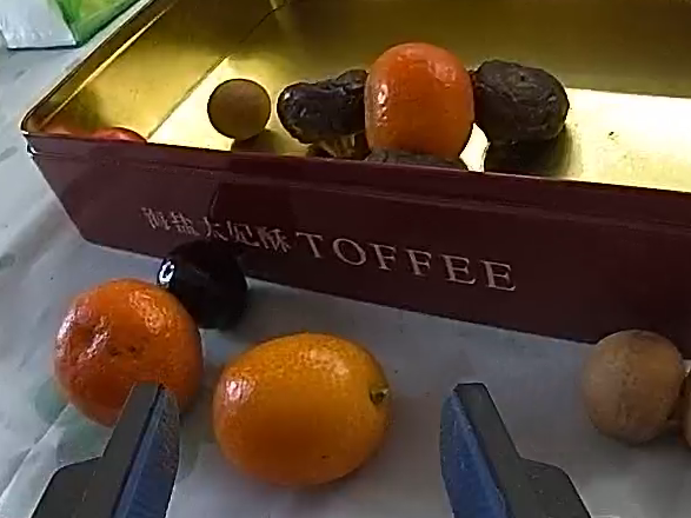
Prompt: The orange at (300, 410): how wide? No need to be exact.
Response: 4cm.

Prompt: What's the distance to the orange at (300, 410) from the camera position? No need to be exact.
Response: 15cm.

